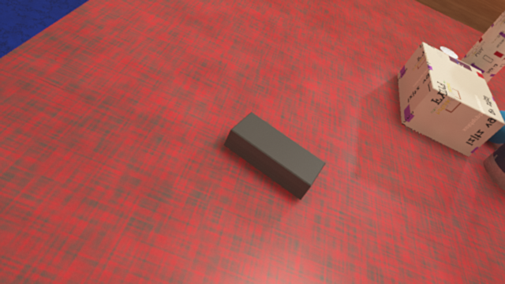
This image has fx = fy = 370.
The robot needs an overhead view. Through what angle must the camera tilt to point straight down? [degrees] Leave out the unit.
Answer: 49
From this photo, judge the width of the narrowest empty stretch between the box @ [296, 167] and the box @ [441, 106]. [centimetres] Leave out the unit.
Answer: 17.5
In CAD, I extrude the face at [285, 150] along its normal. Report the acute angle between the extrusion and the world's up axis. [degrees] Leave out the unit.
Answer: 0
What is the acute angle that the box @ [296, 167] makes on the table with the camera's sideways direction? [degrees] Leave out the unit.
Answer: 30
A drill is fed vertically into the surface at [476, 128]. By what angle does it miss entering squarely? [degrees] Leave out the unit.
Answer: 90
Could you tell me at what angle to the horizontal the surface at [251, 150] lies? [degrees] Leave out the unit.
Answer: 89
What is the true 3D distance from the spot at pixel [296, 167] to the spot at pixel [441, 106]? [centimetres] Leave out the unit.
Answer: 21.9
